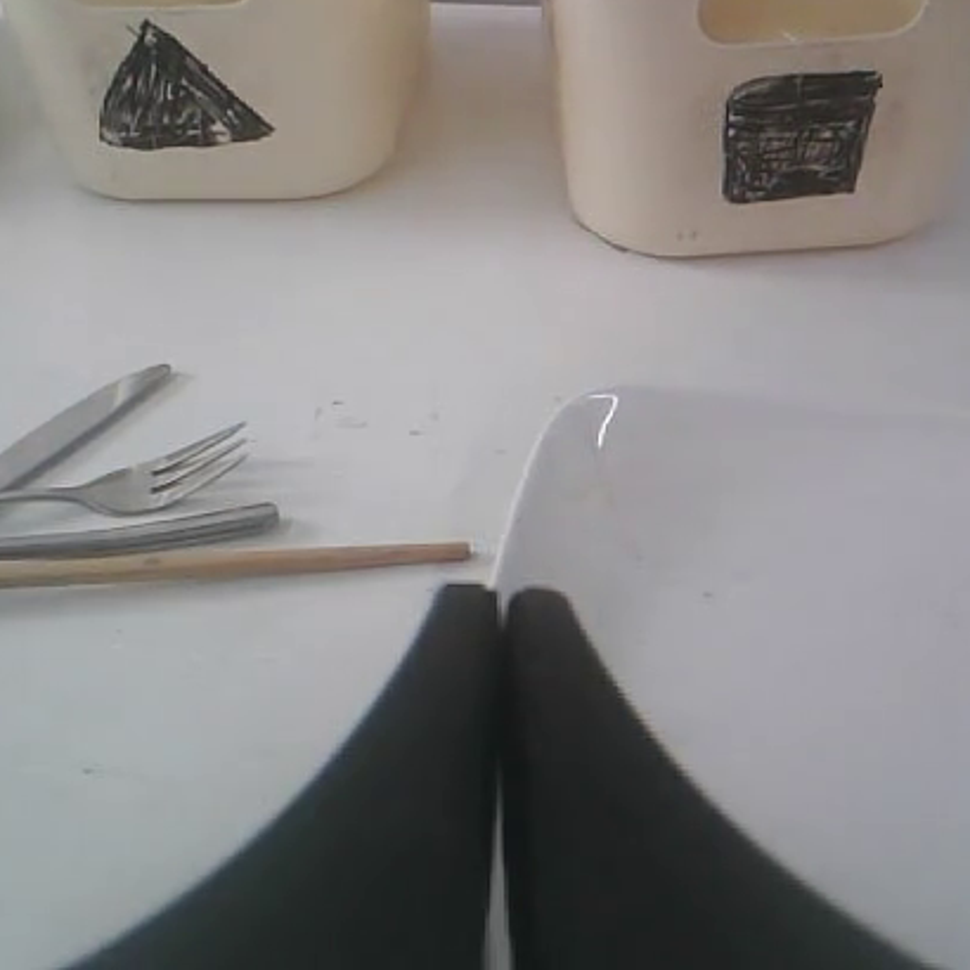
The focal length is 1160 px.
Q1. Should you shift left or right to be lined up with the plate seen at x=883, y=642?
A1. Right, no doubt.

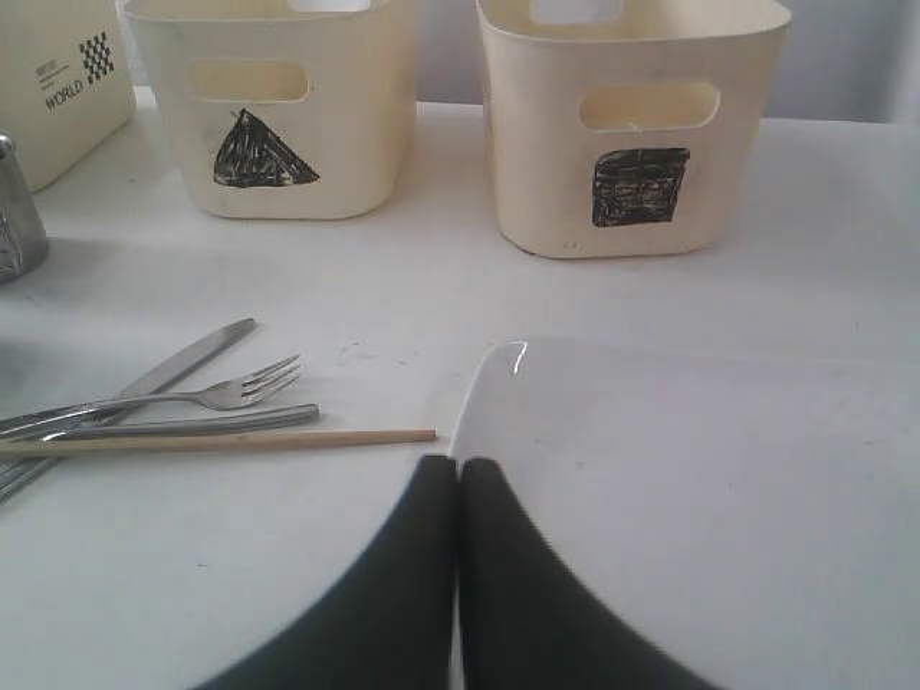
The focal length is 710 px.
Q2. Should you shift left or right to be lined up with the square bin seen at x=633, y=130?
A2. Right, no doubt.

